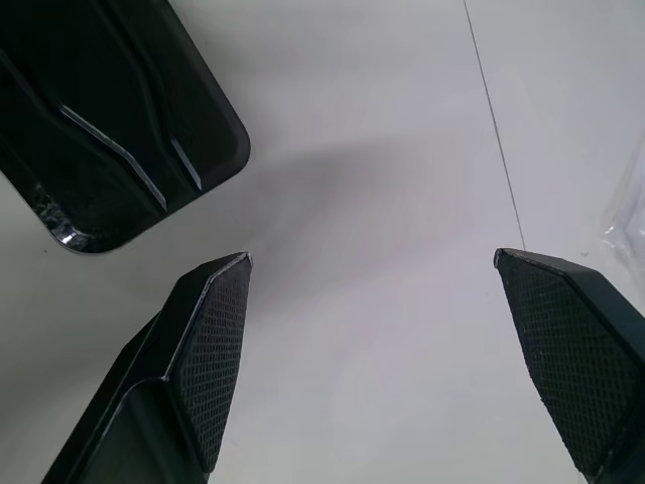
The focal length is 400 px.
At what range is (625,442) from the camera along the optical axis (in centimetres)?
6.0

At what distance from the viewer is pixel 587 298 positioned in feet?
0.220

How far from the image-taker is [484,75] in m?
0.288

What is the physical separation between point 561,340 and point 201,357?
0.066 meters

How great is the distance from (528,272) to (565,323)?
1.5cm

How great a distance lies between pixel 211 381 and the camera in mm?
71

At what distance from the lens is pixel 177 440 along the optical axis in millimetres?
63

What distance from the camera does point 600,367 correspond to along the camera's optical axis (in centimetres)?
6.4

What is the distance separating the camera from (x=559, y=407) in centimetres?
7.5

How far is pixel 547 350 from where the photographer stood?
3.09 inches

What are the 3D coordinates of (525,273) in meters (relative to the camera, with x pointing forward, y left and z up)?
(0.087, -0.046, -0.007)

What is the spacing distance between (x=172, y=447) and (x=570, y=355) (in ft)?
0.231

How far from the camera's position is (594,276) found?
0.236 feet

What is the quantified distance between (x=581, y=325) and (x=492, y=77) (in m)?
0.275

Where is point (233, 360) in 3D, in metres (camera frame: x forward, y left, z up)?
(0.085, 0.018, -0.025)

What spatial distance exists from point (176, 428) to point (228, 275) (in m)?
0.032

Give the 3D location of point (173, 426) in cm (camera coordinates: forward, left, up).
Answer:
(6.2, 2.3, -2.9)
